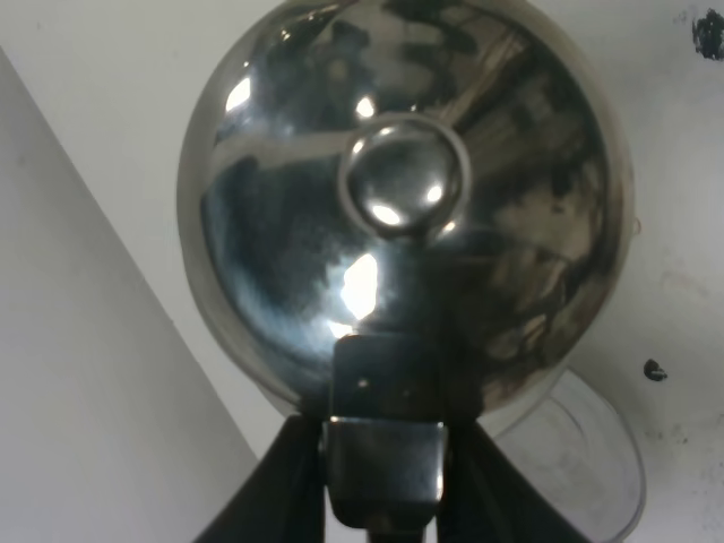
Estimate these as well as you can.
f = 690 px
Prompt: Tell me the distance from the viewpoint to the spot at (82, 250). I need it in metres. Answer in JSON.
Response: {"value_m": 0.466}

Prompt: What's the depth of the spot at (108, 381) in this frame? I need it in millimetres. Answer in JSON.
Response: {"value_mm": 458}

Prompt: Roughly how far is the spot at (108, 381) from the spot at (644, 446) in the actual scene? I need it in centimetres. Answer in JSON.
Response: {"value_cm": 33.9}

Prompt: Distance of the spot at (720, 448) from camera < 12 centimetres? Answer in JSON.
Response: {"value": false}

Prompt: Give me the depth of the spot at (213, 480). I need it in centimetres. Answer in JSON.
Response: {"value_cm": 48.3}

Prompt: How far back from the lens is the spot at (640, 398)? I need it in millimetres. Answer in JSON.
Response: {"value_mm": 246}

